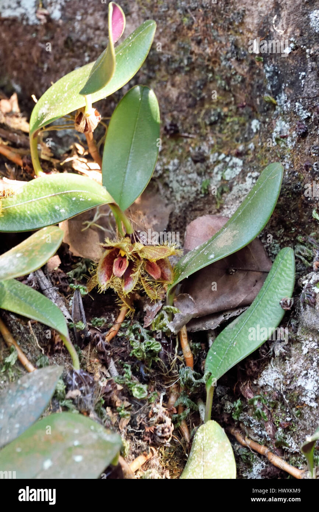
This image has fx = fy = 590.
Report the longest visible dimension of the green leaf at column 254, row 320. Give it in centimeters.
around 8.8 cm
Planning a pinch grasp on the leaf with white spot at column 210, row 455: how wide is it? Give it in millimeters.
I'd say 30 mm.
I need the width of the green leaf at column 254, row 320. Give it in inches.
I'd say 0.9 in.
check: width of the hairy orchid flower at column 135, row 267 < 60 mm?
Yes.
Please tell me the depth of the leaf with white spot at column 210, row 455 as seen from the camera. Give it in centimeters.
The camera is 29.8 cm from the leaf with white spot at column 210, row 455.
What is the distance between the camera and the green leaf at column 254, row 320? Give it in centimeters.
It's about 32.6 cm away.
